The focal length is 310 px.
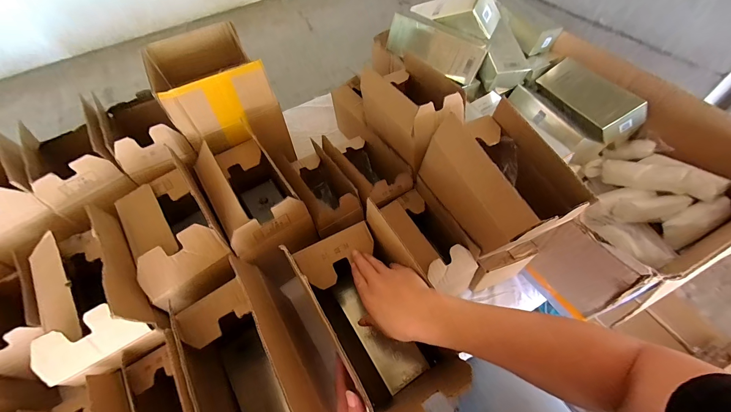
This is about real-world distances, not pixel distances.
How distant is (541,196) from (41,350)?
67.3cm

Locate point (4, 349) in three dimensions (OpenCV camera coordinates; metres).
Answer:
(-0.519, 0.206, 0.443)

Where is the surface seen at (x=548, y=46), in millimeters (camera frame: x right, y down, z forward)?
(408, -356, 689)

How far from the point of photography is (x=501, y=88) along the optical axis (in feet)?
2.13

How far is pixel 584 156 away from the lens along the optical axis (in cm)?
57.1

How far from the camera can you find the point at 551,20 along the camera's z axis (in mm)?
837

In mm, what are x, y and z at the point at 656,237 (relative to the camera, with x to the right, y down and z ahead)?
(484, 53, 513)

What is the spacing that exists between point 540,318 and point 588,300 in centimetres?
20.5

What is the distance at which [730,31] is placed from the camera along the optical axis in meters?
0.57

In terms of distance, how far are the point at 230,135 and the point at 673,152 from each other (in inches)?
32.75

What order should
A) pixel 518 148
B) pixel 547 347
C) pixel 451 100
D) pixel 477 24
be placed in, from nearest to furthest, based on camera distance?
1. pixel 547 347
2. pixel 518 148
3. pixel 451 100
4. pixel 477 24

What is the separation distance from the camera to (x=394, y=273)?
1.283 feet

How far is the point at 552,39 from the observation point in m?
0.67

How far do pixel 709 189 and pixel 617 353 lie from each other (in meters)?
0.43

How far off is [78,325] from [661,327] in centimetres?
112.5

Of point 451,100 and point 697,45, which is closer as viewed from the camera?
point 451,100

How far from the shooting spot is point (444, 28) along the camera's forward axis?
619mm

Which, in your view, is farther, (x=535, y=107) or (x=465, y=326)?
(x=535, y=107)

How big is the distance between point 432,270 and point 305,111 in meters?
0.62

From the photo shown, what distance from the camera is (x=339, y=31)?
2.59 m

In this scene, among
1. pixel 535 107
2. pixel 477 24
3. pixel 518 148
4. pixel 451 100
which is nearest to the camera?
pixel 518 148

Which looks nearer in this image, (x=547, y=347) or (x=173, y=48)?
(x=547, y=347)

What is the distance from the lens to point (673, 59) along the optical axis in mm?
654
